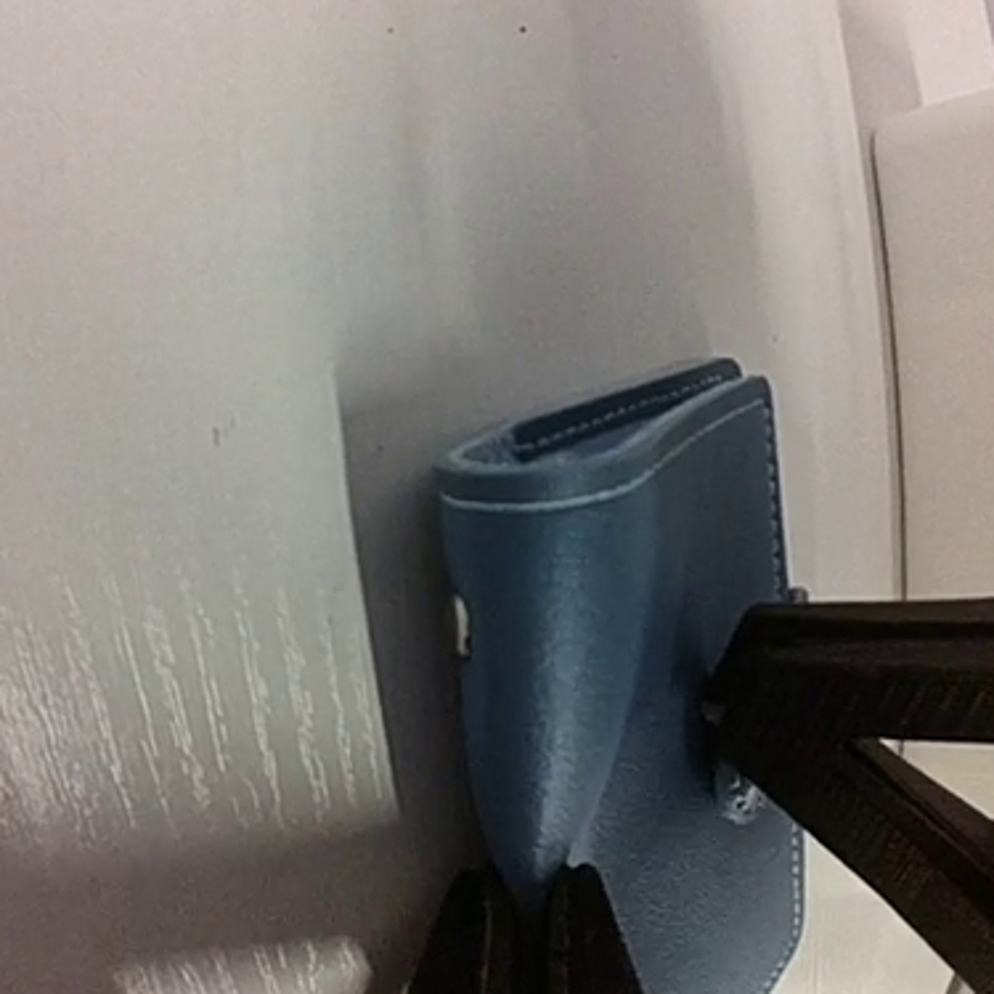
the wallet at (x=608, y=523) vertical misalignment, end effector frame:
0.042 m up
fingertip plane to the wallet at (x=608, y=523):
0.015 m
